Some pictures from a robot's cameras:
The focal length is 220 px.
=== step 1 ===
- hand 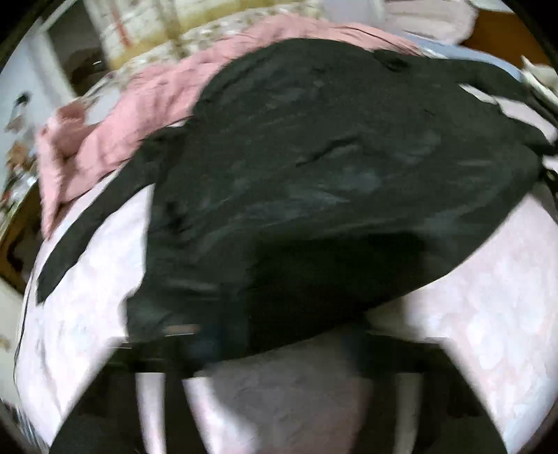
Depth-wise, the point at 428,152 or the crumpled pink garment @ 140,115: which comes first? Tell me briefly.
Closer: the point at 428,152
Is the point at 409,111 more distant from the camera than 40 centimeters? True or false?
False.
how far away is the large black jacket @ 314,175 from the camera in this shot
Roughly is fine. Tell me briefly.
The depth is 17 centimeters.
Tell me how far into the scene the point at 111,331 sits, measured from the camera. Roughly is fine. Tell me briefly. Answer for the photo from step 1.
The depth is 14 centimeters.
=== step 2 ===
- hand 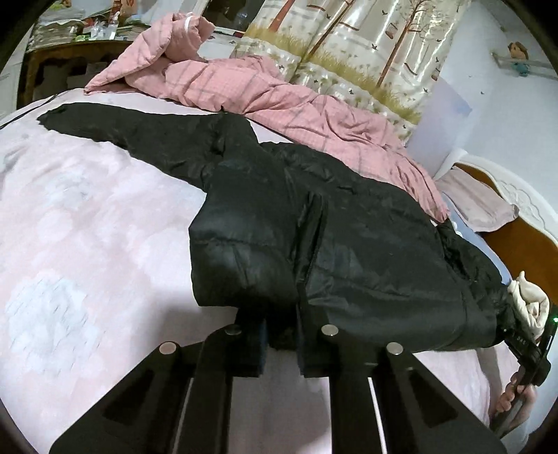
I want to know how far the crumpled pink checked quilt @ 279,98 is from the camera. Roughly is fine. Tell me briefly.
58 centimeters.
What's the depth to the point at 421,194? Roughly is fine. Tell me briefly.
62 centimeters or so.
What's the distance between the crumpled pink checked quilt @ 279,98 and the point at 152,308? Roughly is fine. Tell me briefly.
Roughly 67 centimeters in a straight line.
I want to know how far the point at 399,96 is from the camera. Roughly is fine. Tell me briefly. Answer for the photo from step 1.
Estimated at 23 centimeters.
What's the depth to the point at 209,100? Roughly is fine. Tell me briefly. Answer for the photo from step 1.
It's roughly 36 centimeters from the lens.
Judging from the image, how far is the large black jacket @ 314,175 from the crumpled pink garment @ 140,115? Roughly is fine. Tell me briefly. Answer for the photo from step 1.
Around 55 centimeters.
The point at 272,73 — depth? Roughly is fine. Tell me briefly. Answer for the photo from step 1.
Estimated at 33 centimeters.
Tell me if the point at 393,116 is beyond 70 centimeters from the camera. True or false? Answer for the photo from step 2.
True.
